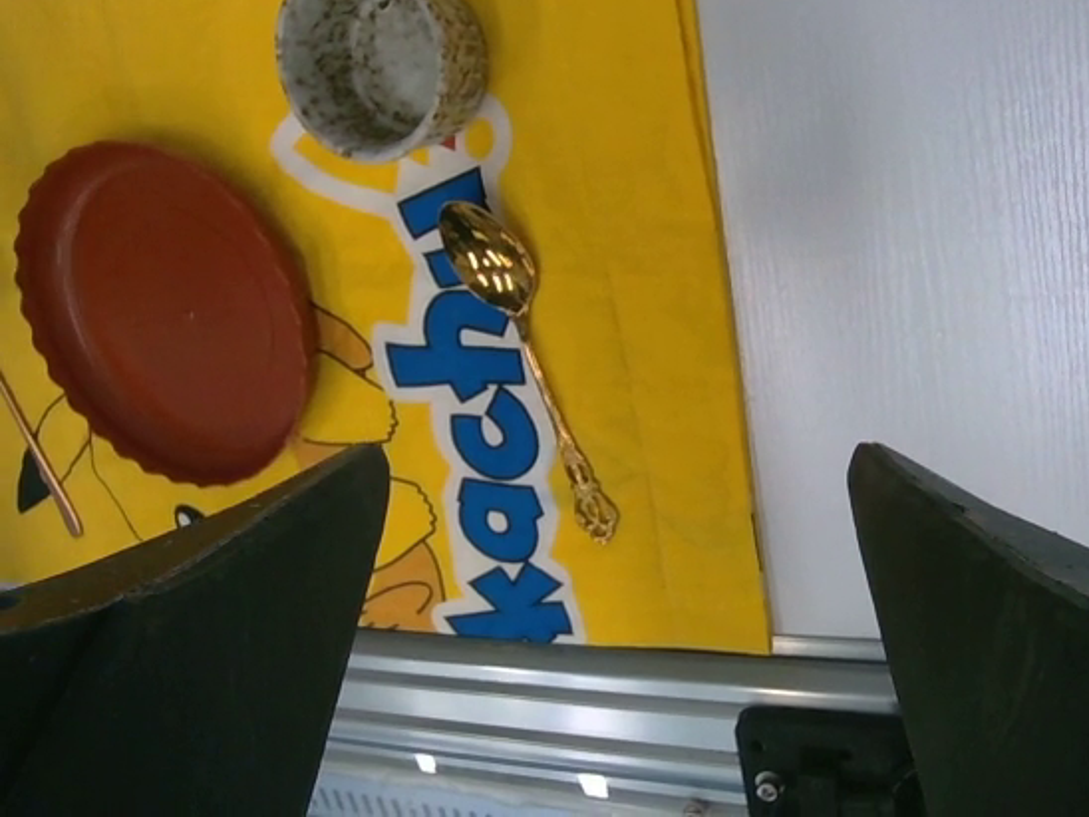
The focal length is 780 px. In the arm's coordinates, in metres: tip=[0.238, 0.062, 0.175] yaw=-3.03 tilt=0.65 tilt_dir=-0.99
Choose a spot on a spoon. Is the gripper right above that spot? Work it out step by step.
Spoon: pixel (491, 261)
Where the gripper would land: (759, 280)
Error right in the picture ~ -0.103 m
Error up in the picture ~ 0.004 m
Picture right, in the arm's axes = (cos(yaw), sin(yaw)) = (cos(-3.03), sin(-3.03)) = (-0.994, -0.111)
Picture up, in the arm's axes = (-sin(yaw), cos(yaw)) = (0.111, -0.994)
Move = error right * picture right + error up * picture up = -0.103 * (-0.994, -0.111) + 0.004 * (0.111, -0.994) = (0.103, 0.007) m
Goal = tip + move = (0.238, 0.062) + (0.103, 0.007) = (0.341, 0.069) m
Distance to move = sqrt(0.103**2 + 0.007**2) = 0.103 m
Lined up (within 0.02 m)? 0.103 >= 0.02, so no
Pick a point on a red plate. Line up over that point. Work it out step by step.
Red plate: pixel (165, 301)
Where the gripper would land: (759, 280)
Error right in the picture ~ -0.299 m
Error up in the picture ~ -0.034 m
Picture right, in the arm's axes = (cos(yaw), sin(yaw)) = (cos(-3.03), sin(-3.03)) = (-0.994, -0.111)
Picture up, in the arm's axes = (-sin(yaw), cos(yaw)) = (0.111, -0.994)
Move = error right * picture right + error up * picture up = -0.299 * (-0.994, -0.111) + (-0.034) * (0.111, -0.994) = (0.293, 0.067) m
Goal = tip + move = (0.238, 0.062) + (0.293, 0.067) = (0.531, 0.129) m
Distance to move = sqrt(0.293**2 + 0.067**2) = 0.301 m
Already lined up (within 0.02 m)? 0.301 >= 0.02, so no
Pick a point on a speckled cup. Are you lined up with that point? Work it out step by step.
Speckled cup: pixel (378, 42)
Where the gripper would land: (759, 280)
Error right in the picture ~ -0.155 m
Error up in the picture ~ 0.086 m
Picture right, in the arm's axes = (cos(yaw), sin(yaw)) = (cos(-3.03), sin(-3.03)) = (-0.994, -0.111)
Picture up, in the arm's axes = (-sin(yaw), cos(yaw)) = (0.111, -0.994)
Move = error right * picture right + error up * picture up = -0.155 * (-0.994, -0.111) + 0.086 * (0.111, -0.994) = (0.164, -0.068) m
Goal = tip + move = (0.238, 0.062) + (0.164, -0.068) = (0.402, -0.006) m
Distance to move = sqrt(0.164**2 + (-0.068)**2) = 0.178 m
Lined up (within 0.02 m)? 0.178 >= 0.02, so no
